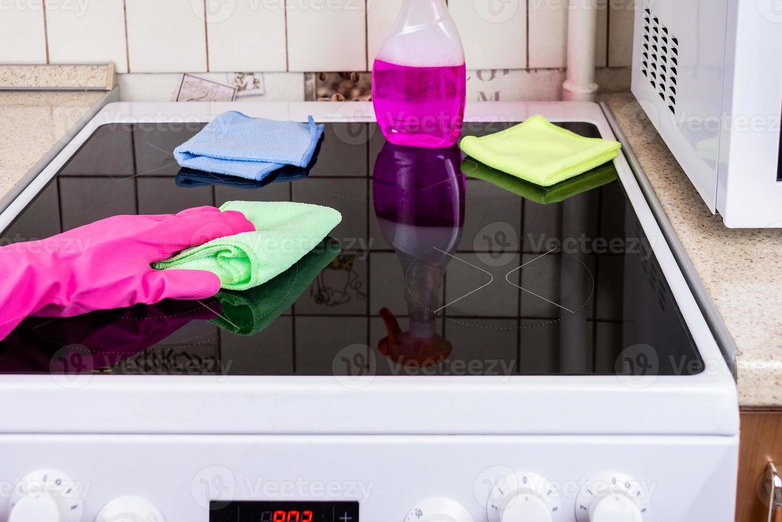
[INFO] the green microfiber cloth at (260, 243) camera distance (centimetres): 107
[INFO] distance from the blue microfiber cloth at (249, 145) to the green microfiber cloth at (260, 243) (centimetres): 29
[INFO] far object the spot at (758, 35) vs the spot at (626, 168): spot at (626, 168)
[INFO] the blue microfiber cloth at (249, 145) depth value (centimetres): 134
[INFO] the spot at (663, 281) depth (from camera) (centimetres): 107
